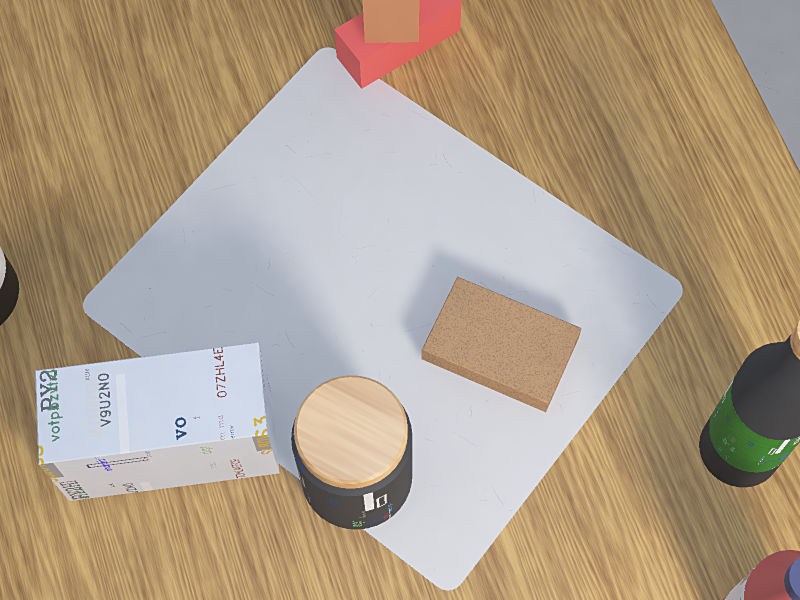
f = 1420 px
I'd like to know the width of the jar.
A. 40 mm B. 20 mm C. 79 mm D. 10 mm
C
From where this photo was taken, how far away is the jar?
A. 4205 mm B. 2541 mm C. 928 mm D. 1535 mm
C
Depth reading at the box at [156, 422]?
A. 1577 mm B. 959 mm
B
